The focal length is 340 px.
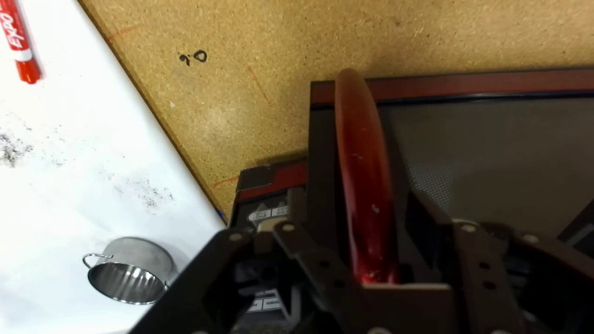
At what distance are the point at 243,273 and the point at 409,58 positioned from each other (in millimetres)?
309

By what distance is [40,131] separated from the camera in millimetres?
427

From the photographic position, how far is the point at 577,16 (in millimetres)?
315

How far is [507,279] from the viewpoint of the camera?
0.299 feet

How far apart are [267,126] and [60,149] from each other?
275 millimetres

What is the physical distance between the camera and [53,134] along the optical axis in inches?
16.89

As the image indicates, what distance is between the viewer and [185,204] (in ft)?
1.63

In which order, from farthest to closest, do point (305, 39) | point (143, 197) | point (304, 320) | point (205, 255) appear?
point (143, 197), point (305, 39), point (205, 255), point (304, 320)

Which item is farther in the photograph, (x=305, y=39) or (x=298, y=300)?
(x=305, y=39)

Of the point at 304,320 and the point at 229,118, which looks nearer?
the point at 304,320

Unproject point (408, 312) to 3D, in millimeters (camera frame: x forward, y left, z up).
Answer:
(86, -28, -36)

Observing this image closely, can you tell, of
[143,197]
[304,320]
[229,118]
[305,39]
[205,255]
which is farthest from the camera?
[143,197]

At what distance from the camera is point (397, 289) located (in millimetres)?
96

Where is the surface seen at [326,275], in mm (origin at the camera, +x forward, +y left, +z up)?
(91, -8, -28)

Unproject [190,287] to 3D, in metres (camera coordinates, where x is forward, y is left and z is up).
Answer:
(0.092, 0.029, -0.032)

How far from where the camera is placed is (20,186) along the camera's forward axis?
490 mm

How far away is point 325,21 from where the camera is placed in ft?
1.08

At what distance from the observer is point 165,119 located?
0.41 m

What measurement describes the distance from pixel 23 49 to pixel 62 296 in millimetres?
537

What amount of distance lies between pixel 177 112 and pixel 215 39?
10.5cm

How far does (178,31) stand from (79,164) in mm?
248

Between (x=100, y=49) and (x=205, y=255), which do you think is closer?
(x=205, y=255)

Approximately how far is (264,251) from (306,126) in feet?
0.99
